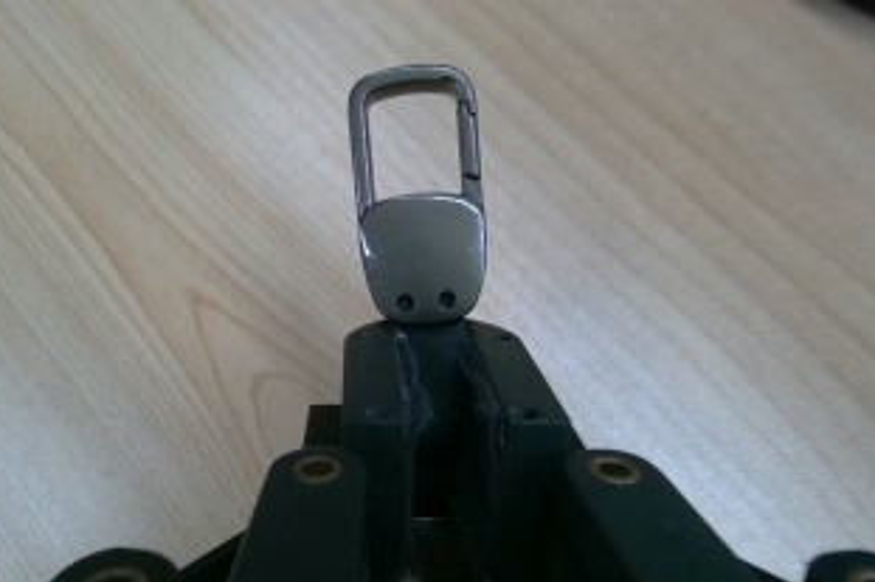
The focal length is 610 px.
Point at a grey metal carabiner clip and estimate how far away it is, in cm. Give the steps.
Pixel: (420, 229)
Endpoints: (408, 65), (429, 320)
Size in the image = √((429 − 408)² + (320 − 65)²) = 256 px
Actual size ≈ 3.5 cm
Depth = focal length × actual size ÷ size in the image = 610 × 3.5 ÷ 256 = 8.3 cm
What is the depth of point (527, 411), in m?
0.079
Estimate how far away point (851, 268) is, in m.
0.162
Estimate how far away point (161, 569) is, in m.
0.060
